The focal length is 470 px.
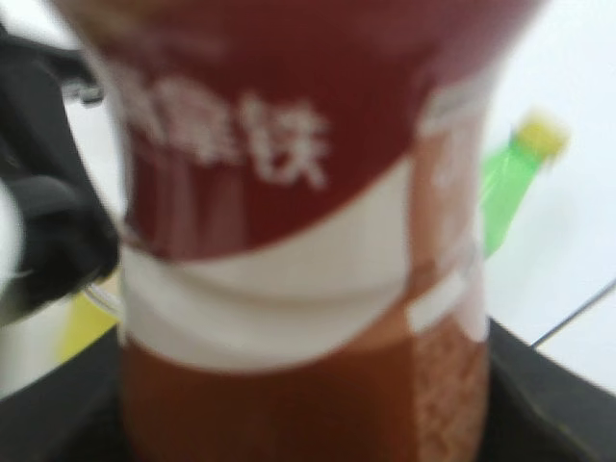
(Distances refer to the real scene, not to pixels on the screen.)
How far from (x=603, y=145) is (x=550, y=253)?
0.103 metres

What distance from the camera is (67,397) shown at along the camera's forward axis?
0.233ft

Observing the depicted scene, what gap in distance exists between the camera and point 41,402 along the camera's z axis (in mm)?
70

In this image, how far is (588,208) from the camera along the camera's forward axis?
1.361ft

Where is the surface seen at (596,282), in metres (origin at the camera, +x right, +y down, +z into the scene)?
(0.246, 0.059, 0.410)

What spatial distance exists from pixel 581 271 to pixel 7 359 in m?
0.429

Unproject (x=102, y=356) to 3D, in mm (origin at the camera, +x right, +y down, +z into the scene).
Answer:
(-36, 25, 82)

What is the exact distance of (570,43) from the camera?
0.417m

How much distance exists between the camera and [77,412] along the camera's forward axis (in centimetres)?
6.8

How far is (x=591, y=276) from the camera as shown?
1.349 feet

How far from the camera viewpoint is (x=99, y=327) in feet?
0.977

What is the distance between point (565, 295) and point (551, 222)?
0.065 meters

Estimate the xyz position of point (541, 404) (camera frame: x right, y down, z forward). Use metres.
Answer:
(0.033, 0.027, 0.068)

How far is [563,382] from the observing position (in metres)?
0.073

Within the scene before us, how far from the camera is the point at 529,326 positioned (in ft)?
1.372
